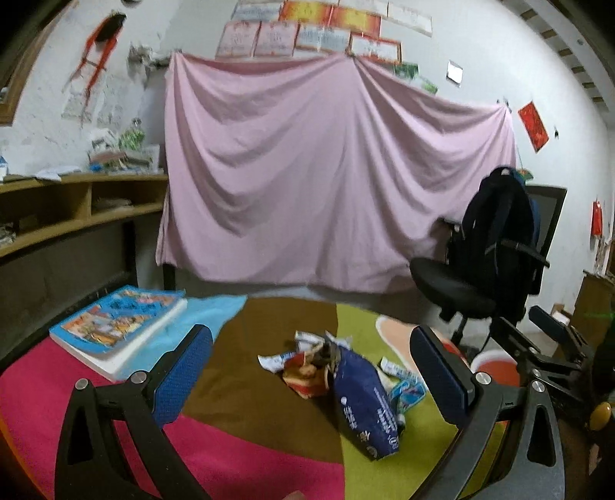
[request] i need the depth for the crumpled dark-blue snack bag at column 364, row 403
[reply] The camera is 170 millimetres from the crumpled dark-blue snack bag at column 364, row 403.
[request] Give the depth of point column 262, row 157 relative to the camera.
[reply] Roughly 951 millimetres.
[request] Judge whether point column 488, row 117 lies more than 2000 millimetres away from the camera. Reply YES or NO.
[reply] NO
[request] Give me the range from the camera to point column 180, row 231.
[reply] 942 millimetres.
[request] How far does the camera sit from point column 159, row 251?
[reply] Somewhere near 936 millimetres.
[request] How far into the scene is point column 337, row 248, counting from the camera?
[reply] Around 1090 millimetres.
